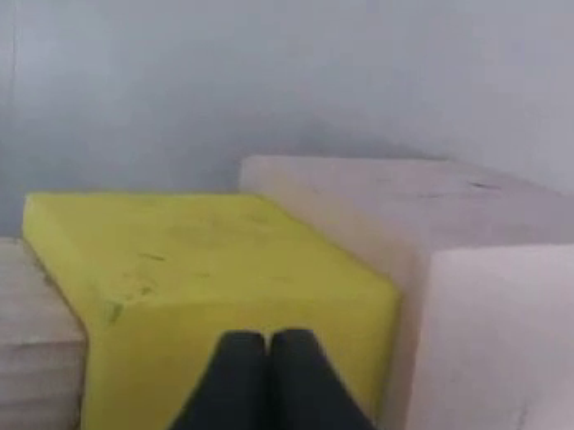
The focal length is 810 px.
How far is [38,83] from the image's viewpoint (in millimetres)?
730

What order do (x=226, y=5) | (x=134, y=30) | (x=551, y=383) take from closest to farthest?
1. (x=551, y=383)
2. (x=226, y=5)
3. (x=134, y=30)

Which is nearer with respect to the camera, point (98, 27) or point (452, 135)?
point (452, 135)

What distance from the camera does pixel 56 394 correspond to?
5.55 inches

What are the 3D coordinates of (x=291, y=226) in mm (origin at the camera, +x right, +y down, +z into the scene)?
(1, 3, 189)

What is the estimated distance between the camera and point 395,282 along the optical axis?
6.57 inches

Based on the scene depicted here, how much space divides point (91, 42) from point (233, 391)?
53.8cm

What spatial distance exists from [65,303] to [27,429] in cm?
2.3

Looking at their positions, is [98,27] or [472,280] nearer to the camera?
[472,280]

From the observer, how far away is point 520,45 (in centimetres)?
24.1

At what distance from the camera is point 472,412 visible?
0.178 meters

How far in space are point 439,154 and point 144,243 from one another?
0.453ft

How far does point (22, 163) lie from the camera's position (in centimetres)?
78.9

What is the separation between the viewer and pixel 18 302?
0.148 meters

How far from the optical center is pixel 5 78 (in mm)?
846

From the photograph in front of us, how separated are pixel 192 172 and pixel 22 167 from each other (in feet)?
1.325

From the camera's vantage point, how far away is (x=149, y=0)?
0.495 metres

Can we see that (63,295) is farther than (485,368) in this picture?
No

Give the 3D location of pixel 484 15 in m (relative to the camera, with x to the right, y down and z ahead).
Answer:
(0.061, -0.062, 0.254)

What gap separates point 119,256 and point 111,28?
1.424 feet

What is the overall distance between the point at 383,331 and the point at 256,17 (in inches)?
9.64

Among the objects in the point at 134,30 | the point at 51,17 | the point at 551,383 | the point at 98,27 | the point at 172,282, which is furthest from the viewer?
the point at 51,17

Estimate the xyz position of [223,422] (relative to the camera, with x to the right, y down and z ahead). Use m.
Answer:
(-0.007, 0.023, 0.091)
